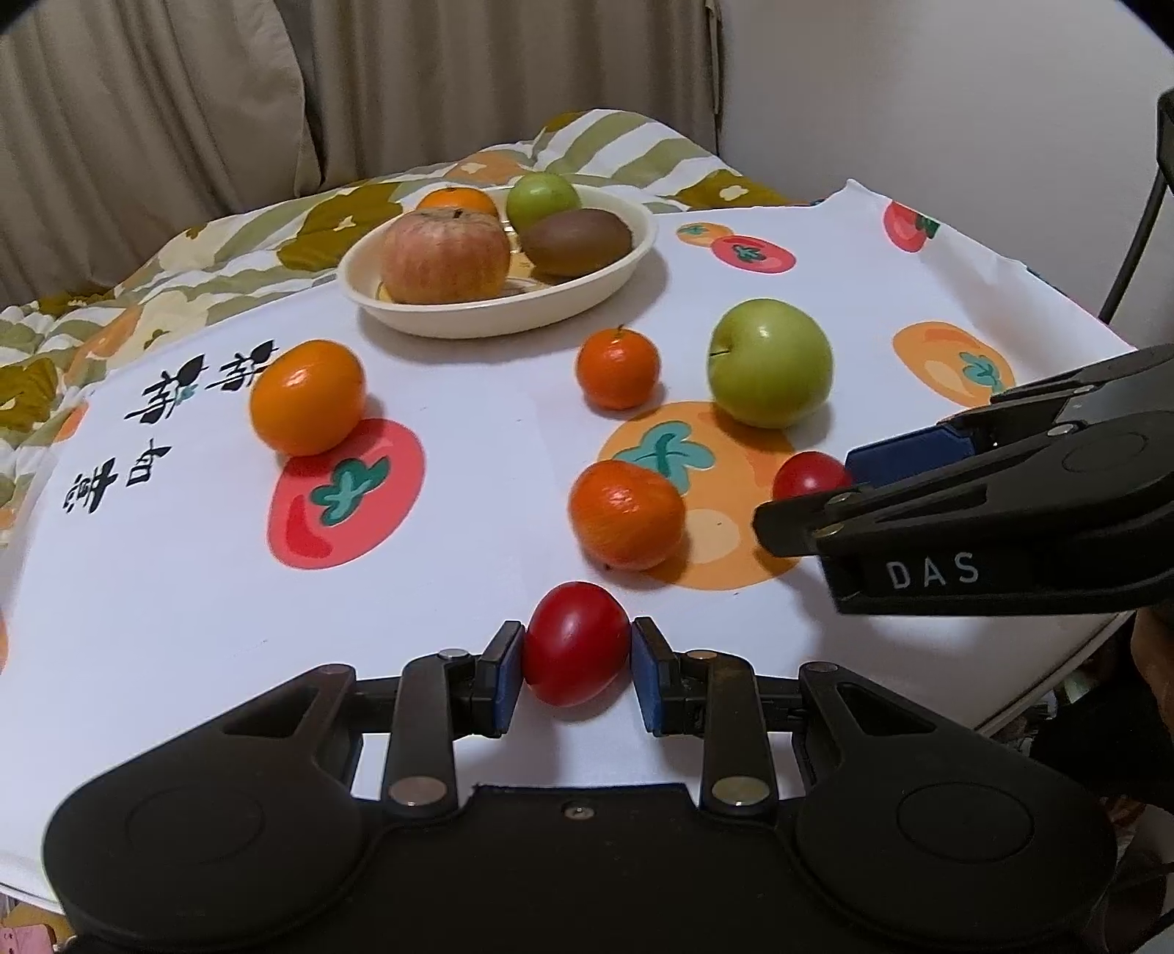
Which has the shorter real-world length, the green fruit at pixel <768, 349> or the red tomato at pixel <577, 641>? red tomato
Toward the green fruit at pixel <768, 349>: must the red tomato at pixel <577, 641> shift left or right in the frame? right
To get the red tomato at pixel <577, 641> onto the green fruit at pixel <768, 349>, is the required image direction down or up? up
